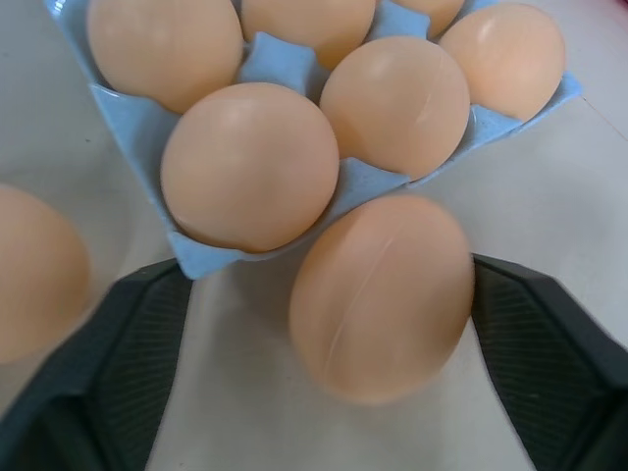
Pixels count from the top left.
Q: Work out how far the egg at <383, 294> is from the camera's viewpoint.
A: 7.7 centimeters
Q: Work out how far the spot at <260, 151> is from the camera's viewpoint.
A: 7.9 centimeters
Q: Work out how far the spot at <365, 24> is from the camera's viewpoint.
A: 10.5 centimeters
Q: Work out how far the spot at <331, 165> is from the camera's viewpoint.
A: 8.7 centimeters
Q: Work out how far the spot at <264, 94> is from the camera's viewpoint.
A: 8.3 centimeters
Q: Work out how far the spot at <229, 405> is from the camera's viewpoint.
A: 9.1 centimeters
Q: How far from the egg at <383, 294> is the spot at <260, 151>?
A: 3.8 centimeters
